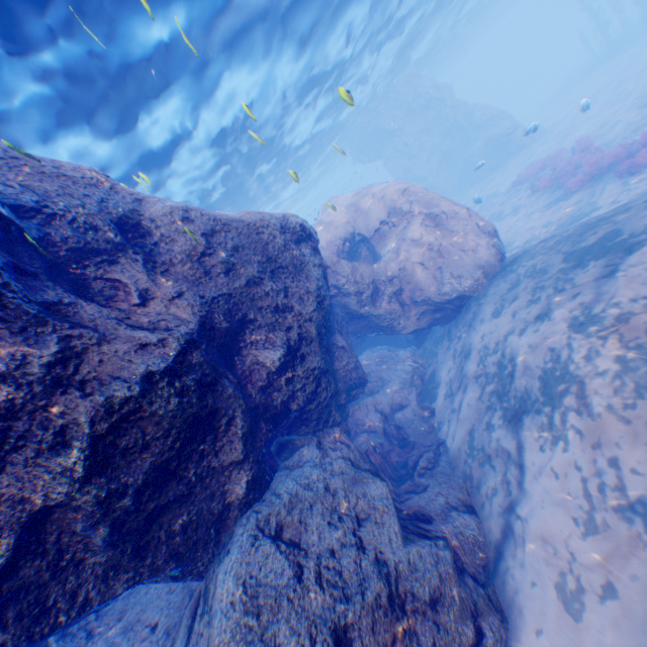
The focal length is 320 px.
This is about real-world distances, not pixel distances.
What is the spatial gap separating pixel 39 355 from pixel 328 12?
1750 cm

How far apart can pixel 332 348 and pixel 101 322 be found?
517 cm

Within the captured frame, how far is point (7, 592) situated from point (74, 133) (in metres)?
10.9

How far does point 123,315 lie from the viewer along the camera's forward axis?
13.8 feet

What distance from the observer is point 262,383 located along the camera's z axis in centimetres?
552

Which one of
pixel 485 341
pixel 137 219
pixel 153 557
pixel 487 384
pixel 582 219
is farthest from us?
pixel 582 219

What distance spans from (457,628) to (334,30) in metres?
21.2

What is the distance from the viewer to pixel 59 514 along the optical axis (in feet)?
9.77

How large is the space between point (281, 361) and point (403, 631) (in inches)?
153

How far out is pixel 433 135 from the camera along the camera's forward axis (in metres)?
32.3

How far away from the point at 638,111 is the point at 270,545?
24.2 m

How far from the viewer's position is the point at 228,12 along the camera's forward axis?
9820 millimetres

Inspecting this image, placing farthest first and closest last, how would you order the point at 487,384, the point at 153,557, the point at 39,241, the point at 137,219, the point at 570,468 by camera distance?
the point at 487,384 > the point at 137,219 > the point at 570,468 > the point at 39,241 > the point at 153,557

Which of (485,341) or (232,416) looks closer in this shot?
(232,416)

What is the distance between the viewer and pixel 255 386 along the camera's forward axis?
5.45 m

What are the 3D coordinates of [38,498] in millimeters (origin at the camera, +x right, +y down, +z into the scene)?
(-2436, 1502, 2770)

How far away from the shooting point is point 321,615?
11.8 feet

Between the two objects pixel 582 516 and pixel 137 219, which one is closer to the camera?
pixel 582 516

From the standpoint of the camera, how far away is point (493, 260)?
32.2 ft

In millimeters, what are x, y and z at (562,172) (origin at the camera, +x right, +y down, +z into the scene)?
(11819, -7471, 15992)

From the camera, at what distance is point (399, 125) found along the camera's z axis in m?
32.6

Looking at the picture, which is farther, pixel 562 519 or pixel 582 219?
pixel 582 219

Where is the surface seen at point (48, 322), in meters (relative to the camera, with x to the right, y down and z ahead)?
(-2.90, -0.01, 3.41)
